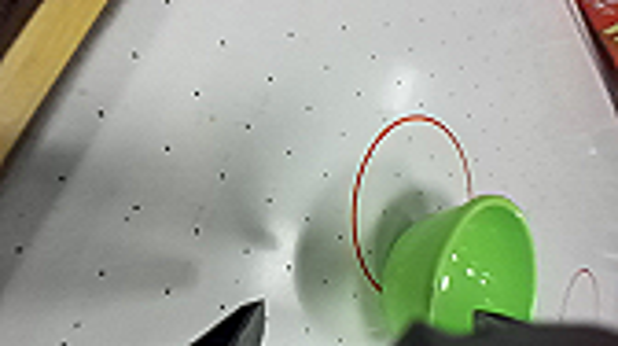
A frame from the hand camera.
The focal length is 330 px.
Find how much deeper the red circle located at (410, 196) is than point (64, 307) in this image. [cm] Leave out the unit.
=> 10.2
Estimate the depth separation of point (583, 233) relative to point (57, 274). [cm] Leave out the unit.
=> 29.8
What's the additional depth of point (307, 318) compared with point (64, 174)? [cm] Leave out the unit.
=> 5.7
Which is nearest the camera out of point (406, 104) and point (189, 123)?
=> point (189, 123)
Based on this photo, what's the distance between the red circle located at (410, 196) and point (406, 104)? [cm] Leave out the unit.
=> 6.1
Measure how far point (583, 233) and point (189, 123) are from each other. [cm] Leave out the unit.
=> 48.6
